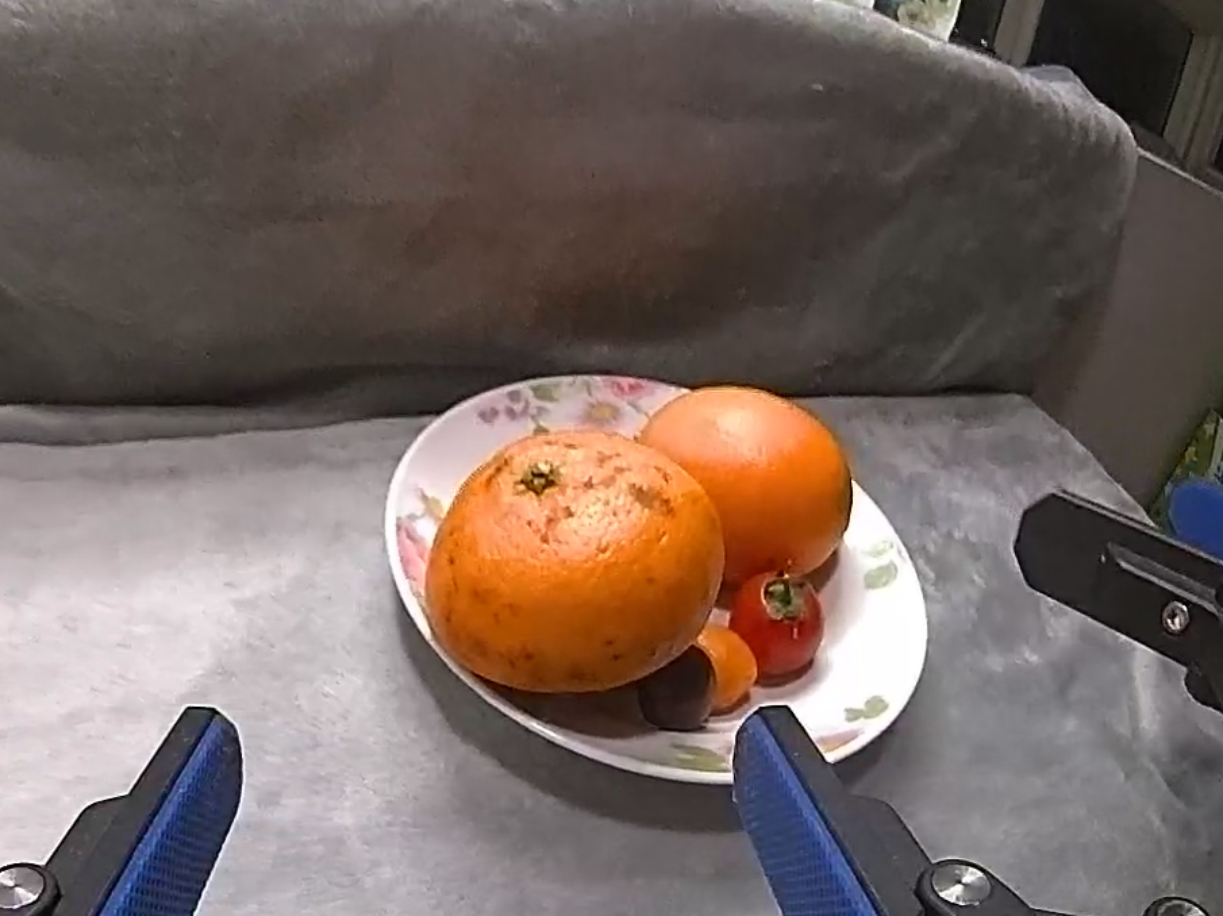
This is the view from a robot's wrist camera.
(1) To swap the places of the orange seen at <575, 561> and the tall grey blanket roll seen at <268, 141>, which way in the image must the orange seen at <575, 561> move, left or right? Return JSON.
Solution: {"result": "left"}
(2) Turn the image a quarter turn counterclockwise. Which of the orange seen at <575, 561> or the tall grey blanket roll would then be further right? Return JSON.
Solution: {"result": "the orange"}
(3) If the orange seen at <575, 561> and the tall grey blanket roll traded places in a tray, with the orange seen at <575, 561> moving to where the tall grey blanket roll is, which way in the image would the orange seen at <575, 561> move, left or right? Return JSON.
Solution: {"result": "left"}
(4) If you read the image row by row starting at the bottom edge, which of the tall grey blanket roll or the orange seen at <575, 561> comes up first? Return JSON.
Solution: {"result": "the orange"}
